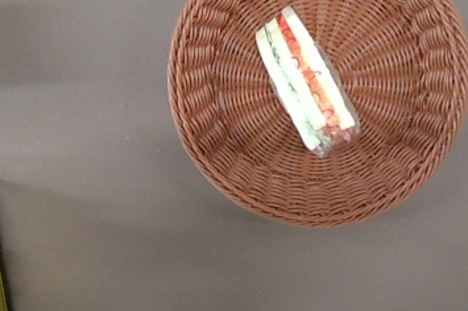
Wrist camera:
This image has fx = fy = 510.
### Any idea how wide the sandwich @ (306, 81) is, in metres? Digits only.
0.053

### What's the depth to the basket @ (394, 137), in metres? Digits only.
0.552

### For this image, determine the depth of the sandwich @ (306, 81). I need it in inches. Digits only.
18.1

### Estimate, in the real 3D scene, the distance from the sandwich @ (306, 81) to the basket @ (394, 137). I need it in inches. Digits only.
5.6

